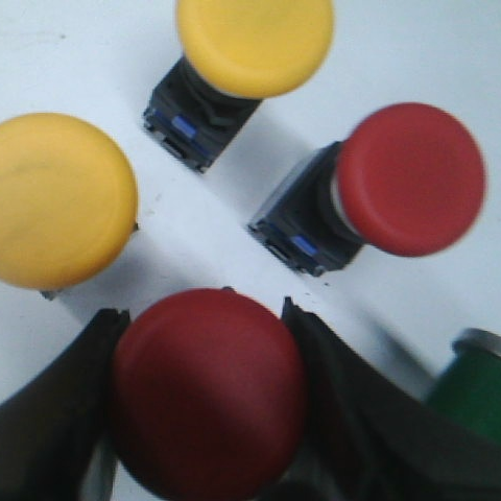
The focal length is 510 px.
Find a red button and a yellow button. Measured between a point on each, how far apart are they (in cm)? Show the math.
Red button: pixel (410, 164), depth ~ 12.3 cm
Yellow button: pixel (44, 198), depth ~ 10.7 cm
Offset across the image ~ 8.3 cm
Depth offset = 12.3 - 10.7 = 1.6 cm
Total distance = sqrt(offset across the image**2 + depth offset**2) = sqrt(8.3**2 + 1.6**2) = 8.5 cm
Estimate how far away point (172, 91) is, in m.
0.151
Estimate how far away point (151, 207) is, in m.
0.187
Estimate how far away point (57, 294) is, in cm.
17.7
